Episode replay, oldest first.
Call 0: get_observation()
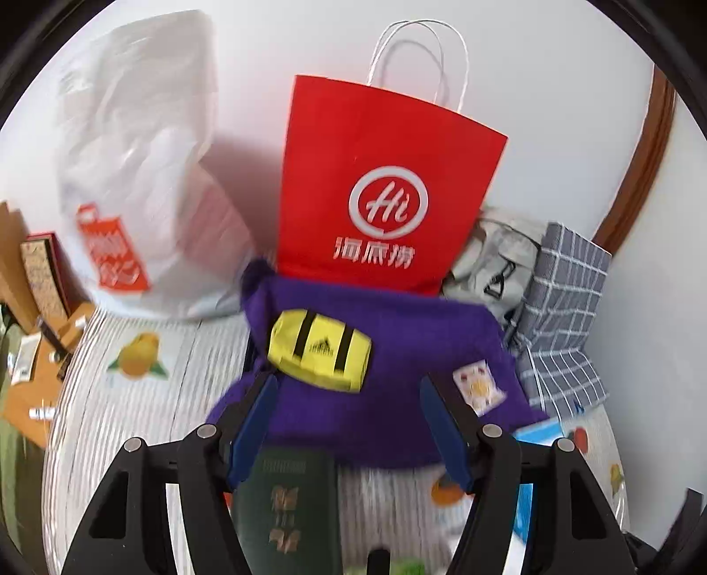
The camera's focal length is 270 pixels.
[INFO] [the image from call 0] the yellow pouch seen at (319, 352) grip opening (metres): 0.109
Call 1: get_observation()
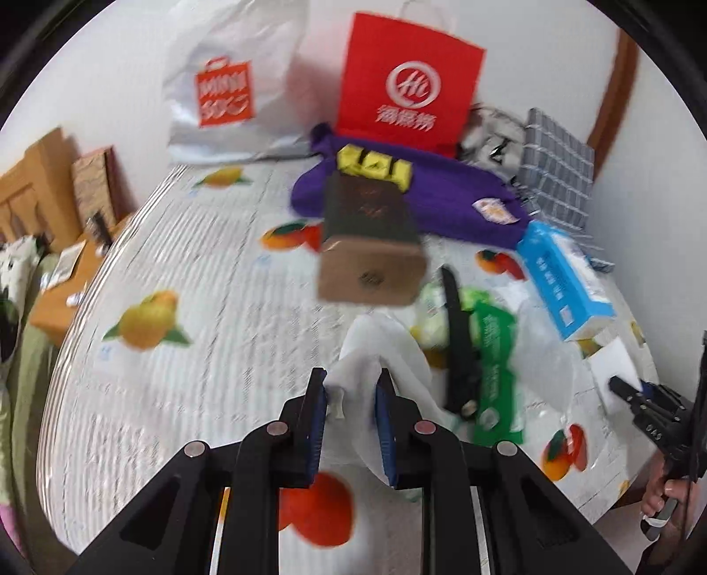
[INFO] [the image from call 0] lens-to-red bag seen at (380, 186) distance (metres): 0.255
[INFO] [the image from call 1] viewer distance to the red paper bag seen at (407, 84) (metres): 0.321
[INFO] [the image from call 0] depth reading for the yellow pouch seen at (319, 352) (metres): 0.291
